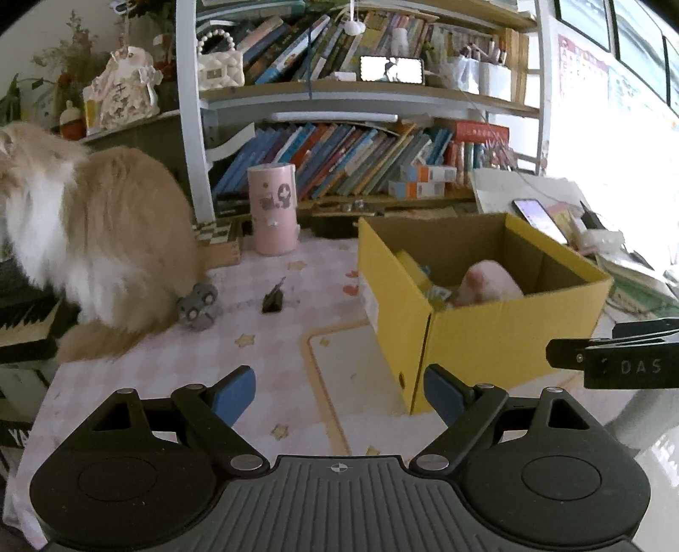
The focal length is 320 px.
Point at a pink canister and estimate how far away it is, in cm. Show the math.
Position in the image: (273, 209)
Edge pixels: (250, 210), (296, 208)
Size in pixels = √((296 - 250)² + (210 - 208)²) = 46 px
Physical size ≈ 8.5 cm
Depth = focal length × physical size / size in pixels = 320 × 8.5 / 46 = 59.1 cm
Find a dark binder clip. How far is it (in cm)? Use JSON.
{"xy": [274, 297], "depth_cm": 43.7}
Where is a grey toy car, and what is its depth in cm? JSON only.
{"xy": [197, 307], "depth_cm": 37.8}
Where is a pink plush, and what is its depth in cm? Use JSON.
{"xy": [492, 287], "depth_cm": 34.3}
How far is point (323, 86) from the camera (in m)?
0.58
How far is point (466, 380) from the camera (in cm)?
26.4
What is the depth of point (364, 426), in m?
0.27
